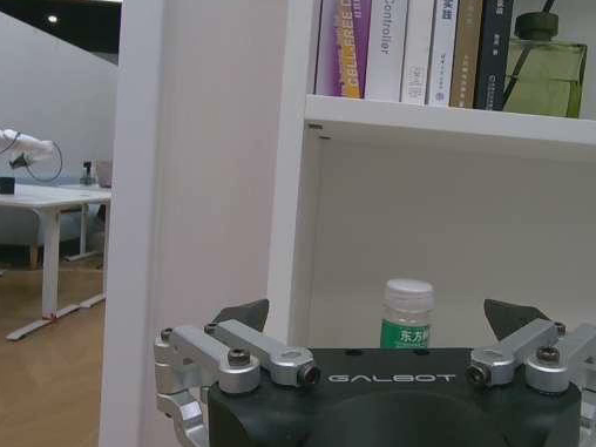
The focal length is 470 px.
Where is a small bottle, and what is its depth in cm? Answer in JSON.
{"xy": [405, 315], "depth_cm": 36.8}
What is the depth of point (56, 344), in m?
2.397
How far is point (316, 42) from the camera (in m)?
0.375
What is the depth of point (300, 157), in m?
0.341
